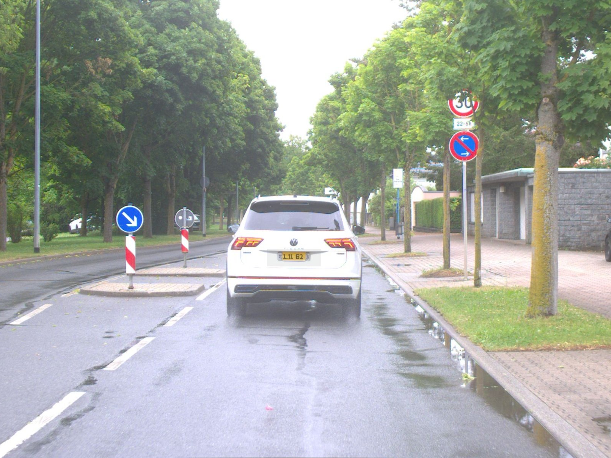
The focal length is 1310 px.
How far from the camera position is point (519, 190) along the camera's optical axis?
51.9 m

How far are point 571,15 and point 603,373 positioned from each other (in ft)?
16.4

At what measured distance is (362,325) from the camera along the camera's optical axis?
16065mm

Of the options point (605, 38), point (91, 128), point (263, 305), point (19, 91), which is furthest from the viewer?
point (91, 128)

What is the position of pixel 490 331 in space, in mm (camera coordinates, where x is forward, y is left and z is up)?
(14681, -2074, -1134)

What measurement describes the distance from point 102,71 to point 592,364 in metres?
32.6

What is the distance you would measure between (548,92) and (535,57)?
1.50 ft

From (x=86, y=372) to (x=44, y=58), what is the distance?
29995 millimetres

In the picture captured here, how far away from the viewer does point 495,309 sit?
17.3 metres

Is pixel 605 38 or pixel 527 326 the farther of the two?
pixel 605 38

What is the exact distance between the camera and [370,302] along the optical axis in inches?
656

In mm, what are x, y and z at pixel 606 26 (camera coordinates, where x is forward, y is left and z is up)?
(15882, -3637, 2438)

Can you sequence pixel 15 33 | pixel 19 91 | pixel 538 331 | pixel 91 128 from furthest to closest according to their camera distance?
1. pixel 91 128
2. pixel 19 91
3. pixel 15 33
4. pixel 538 331

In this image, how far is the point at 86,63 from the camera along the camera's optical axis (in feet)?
144

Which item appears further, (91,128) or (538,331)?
(91,128)

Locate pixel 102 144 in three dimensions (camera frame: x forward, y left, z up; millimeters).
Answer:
(50703, 7878, 3248)

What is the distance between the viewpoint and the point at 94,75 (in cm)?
4121

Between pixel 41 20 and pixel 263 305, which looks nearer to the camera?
pixel 263 305

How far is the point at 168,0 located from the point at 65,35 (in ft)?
21.5

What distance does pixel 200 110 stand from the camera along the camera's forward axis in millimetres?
51870

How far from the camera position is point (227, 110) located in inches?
2287

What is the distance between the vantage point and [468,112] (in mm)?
25483

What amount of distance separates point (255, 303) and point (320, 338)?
2328 millimetres
